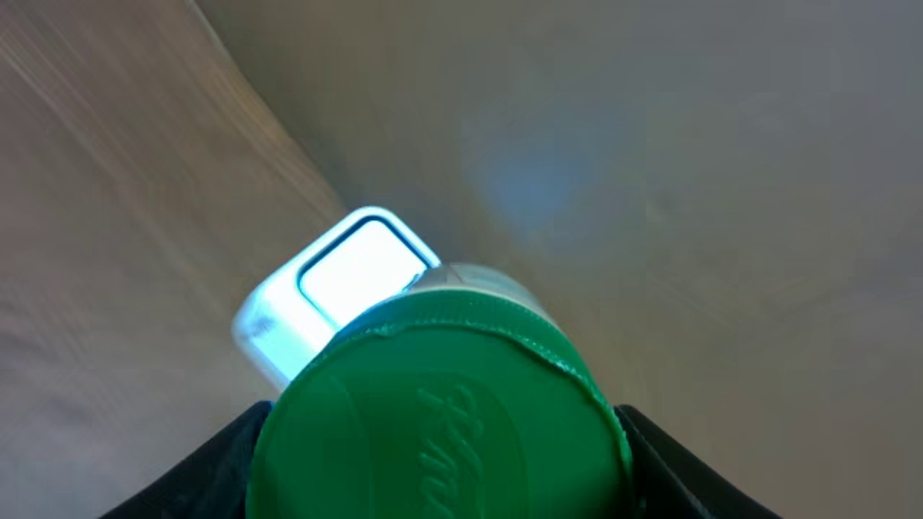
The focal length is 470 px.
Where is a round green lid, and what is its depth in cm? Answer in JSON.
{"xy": [443, 420], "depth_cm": 7.2}
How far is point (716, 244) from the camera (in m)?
0.27
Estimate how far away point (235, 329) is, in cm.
33.2
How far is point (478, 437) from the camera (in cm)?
7.2
